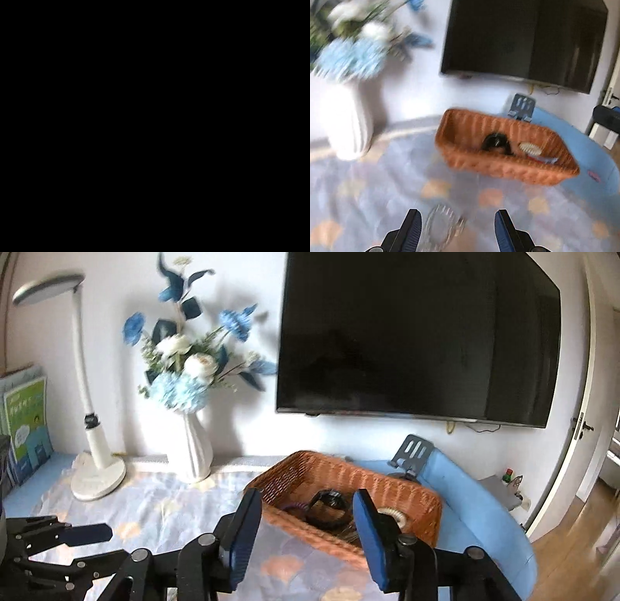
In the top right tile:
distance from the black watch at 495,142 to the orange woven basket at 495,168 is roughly 7.2cm
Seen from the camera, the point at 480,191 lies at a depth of 32.9cm.
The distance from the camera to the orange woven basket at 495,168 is 35.4cm.
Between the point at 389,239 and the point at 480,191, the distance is 25.9cm.
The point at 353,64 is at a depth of 24.5cm.
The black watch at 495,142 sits 41.1cm from the camera.
